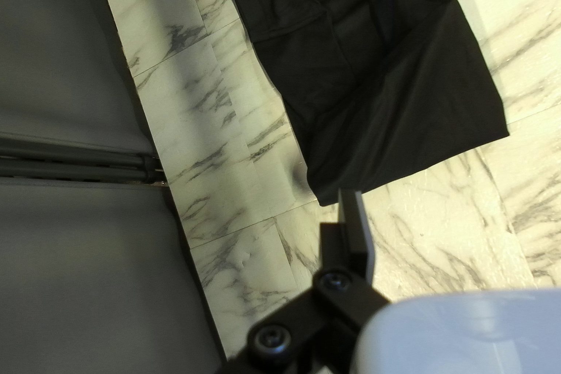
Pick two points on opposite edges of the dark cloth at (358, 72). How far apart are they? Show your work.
True size: about 26.6 cm
Edges: (284, 103), (469, 28)
Apparent size = sqrt((469 - 284)^2 + (103 - 28)^2) = 200 px
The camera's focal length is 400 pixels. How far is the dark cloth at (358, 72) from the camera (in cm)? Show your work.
Distance = focal length * true size / apparent size = 400 * 26.6 / 200 = 53.2 cm
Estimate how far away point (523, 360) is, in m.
0.06
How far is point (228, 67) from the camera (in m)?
0.62
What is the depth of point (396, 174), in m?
0.53
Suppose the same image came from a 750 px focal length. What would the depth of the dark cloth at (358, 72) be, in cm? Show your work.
Distance = focal length * true size / apparent size = 750 * 26.6 / 200 = 99.8 cm
